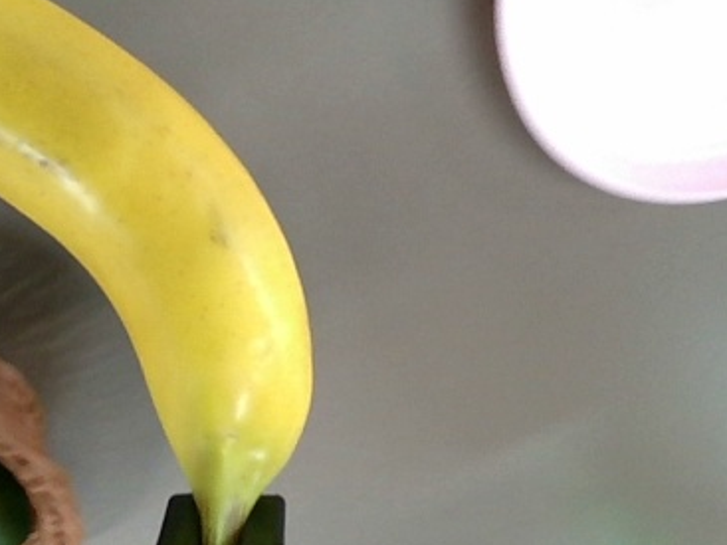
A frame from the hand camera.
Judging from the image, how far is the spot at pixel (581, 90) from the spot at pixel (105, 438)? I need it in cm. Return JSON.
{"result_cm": 28.8}
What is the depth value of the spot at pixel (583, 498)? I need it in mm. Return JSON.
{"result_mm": 487}
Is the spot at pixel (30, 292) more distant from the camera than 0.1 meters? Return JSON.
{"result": true}
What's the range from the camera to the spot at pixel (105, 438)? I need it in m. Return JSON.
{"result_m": 0.398}
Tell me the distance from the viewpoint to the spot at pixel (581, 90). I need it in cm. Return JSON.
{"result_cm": 31.7}
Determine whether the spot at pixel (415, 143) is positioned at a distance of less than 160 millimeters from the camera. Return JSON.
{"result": false}
